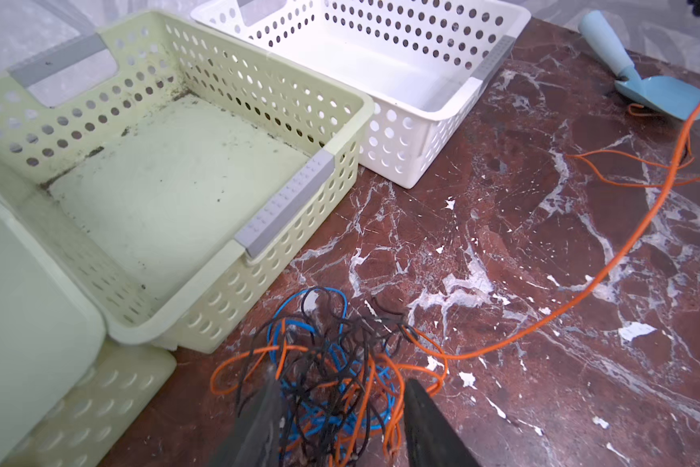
(1) How far to go forward till I'm level with the white basket @ <408, 51>?
A) 0.527 m
B) 0.372 m
Solution: B
(2) What distance lies between the green basket @ <203, 153> and the tips of the gripper?
A) 0.287 m
B) 0.133 m
Solution: A
(3) The white basket @ <408, 51>, left of the hand or right of it?
A) right
B) left
Solution: A
(4) The white basket @ <408, 51>: does the gripper go up or down in its camera picture to point straight at it?
A) down
B) up
Solution: B
